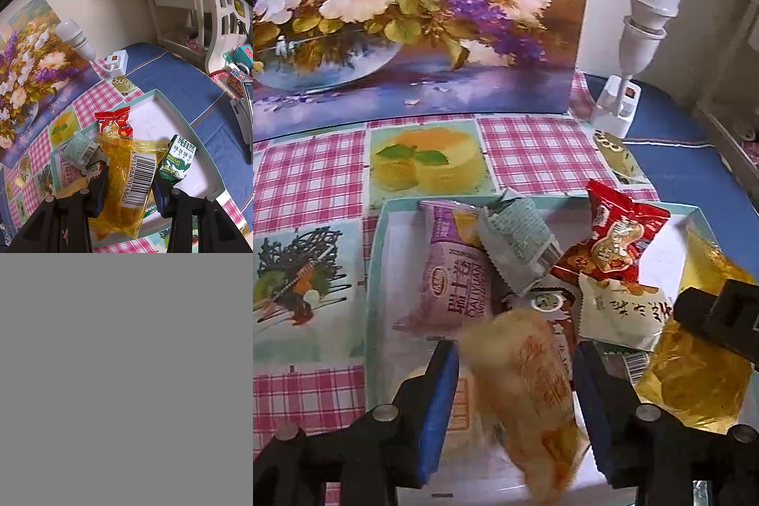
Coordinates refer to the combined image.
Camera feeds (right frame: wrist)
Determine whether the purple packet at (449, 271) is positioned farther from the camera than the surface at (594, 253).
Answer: No
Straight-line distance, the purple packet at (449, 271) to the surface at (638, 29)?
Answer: ~23.3 cm
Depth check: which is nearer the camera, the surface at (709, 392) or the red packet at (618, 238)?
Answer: The surface at (709, 392)
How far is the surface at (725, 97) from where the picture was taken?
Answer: ~51.6 cm
